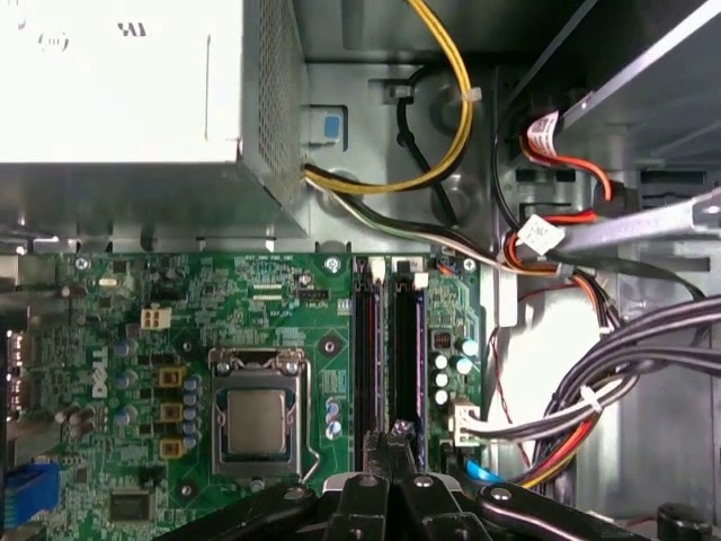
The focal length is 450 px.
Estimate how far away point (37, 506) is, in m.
0.217
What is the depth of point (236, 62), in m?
0.096
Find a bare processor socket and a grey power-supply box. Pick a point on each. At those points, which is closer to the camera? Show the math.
Bare processor socket: pixel (257, 423), depth: about 22.8 cm
Grey power-supply box: pixel (125, 91), depth: about 9.6 cm
Depths: 9.6 < 22.8
Answer: grey power-supply box
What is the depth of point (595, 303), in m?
0.207
